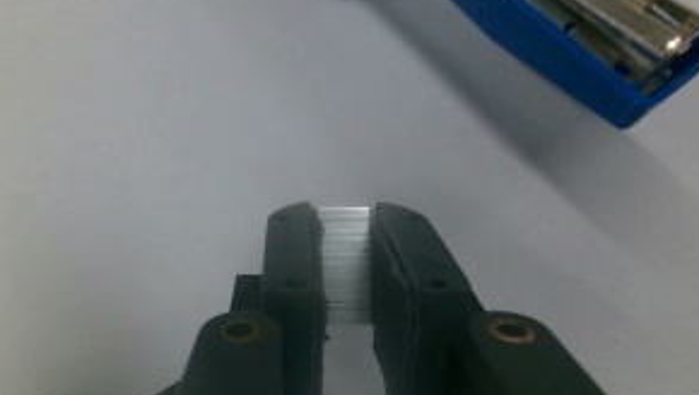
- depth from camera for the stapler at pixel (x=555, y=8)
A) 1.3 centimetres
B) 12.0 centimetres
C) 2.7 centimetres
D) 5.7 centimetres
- B)
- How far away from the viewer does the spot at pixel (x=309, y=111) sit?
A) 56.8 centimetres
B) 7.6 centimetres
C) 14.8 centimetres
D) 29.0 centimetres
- C)
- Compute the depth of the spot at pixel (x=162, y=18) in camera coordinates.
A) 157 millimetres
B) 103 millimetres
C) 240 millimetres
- A)
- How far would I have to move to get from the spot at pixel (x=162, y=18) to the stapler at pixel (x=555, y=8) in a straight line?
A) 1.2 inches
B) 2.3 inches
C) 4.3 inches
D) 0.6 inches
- C)
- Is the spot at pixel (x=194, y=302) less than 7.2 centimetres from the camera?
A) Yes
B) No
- B)
